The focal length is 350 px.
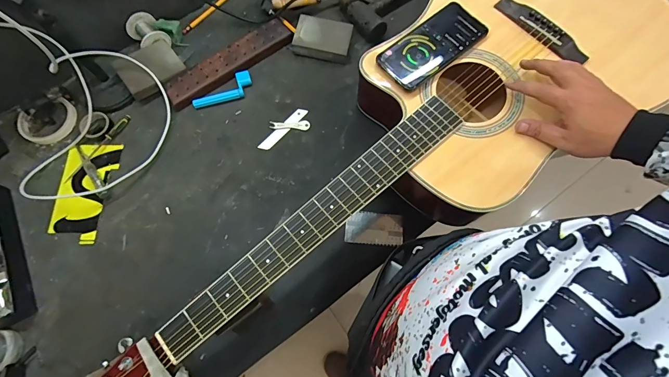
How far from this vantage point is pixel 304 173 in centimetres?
58.2

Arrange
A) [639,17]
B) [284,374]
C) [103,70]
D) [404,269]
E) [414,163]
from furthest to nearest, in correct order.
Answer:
1. [284,374]
2. [103,70]
3. [639,17]
4. [414,163]
5. [404,269]

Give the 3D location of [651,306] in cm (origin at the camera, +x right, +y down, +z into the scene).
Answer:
(14.2, 5.3, 15.6)

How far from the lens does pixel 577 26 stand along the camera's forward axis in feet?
1.686

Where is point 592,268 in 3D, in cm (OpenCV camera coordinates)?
(14.1, 4.4, 19.1)

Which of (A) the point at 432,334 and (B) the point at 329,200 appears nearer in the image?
(A) the point at 432,334

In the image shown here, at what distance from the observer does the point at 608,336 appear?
15.9 cm

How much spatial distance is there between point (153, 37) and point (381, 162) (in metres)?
0.478

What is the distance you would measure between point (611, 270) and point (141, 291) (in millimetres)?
556

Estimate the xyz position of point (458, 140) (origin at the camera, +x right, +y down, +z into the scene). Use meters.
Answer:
(0.168, -0.065, 0.473)

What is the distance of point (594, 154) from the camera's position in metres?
0.428

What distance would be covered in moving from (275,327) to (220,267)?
0.123 meters

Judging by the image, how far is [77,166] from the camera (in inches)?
22.61

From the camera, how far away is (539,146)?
1.509 feet

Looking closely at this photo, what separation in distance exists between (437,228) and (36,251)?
0.621 metres

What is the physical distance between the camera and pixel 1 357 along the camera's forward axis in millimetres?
470

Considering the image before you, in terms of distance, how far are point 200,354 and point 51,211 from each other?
33.4 centimetres

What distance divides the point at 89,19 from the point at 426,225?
642mm

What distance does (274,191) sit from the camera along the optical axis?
56.9 cm

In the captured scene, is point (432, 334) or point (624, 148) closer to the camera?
point (432, 334)

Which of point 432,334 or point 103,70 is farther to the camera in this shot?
point 103,70

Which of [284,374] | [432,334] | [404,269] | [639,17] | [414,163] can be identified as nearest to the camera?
[432,334]

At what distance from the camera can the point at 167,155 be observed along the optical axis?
1.937 ft
